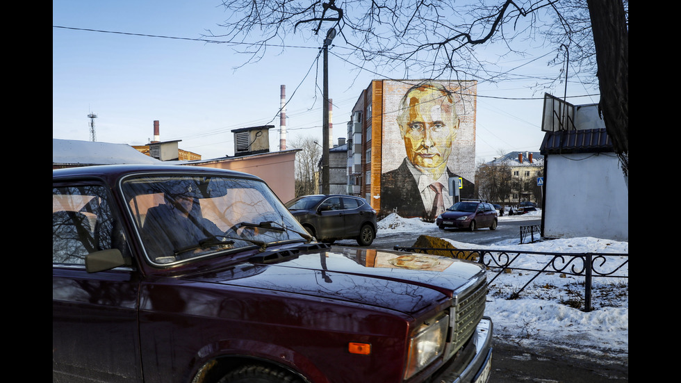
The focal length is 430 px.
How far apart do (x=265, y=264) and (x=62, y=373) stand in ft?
4.11

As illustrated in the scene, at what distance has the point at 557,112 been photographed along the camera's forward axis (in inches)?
660

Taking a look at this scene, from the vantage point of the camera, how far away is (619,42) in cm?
507

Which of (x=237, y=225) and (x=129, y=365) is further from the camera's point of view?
(x=237, y=225)

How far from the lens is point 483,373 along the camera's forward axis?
254 cm

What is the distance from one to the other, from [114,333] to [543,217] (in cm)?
1779

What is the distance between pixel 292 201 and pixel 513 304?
9.59 meters

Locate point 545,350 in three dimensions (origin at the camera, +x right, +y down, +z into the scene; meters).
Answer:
(2.04, 1.58, 4.32)

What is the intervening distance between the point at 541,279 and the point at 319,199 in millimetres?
7850

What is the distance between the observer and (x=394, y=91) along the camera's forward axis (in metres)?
38.4

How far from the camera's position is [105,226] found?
2.51 meters

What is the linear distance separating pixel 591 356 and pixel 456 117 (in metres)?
37.0

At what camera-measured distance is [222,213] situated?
2.88 m

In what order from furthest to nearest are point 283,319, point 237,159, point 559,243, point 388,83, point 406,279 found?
point 388,83
point 237,159
point 559,243
point 406,279
point 283,319

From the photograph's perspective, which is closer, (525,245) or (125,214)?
(125,214)

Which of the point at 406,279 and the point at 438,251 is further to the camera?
the point at 438,251

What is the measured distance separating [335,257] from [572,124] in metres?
18.0

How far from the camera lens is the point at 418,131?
39094 mm

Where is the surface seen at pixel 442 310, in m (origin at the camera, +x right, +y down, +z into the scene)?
(0.50, 0.58, 2.12)

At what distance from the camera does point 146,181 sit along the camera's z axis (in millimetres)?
2600

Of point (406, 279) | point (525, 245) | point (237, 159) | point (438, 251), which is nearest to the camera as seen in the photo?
point (406, 279)

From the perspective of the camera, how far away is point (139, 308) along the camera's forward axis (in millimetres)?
2205

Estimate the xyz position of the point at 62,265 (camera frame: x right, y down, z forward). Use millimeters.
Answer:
(-1646, 436, 2572)
